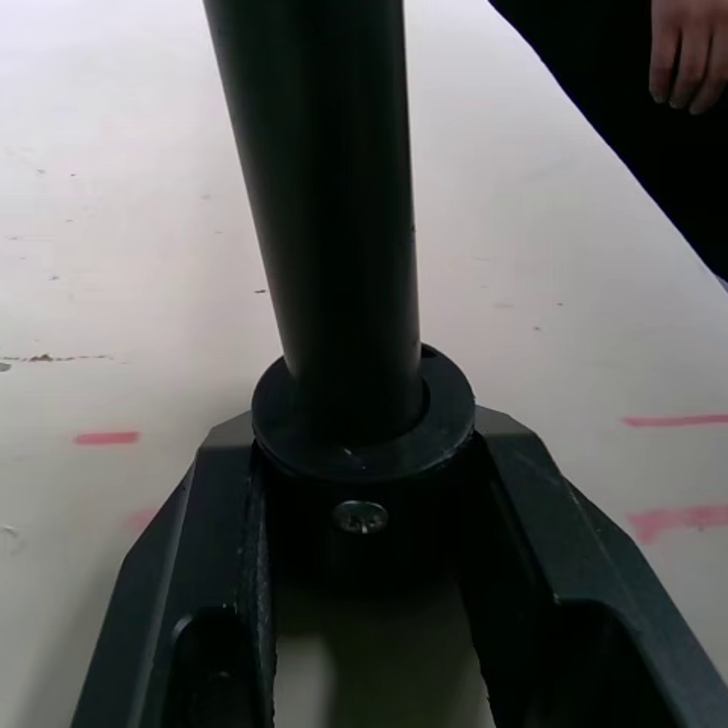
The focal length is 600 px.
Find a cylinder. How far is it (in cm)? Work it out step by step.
Location: (345, 325)
Edge pixels: (255, 223), (412, 215)
Size in pixels = sqrt((412 - 255)^2 + (223 - 215)^2) = 157 px
Real size ≈ 1.6 cm
Depth = focal length * real size / size in pixels = 600 * 1.6 / 157 = 6.1 cm
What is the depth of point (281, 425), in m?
0.07
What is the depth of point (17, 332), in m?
0.13
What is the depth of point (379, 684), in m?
0.08
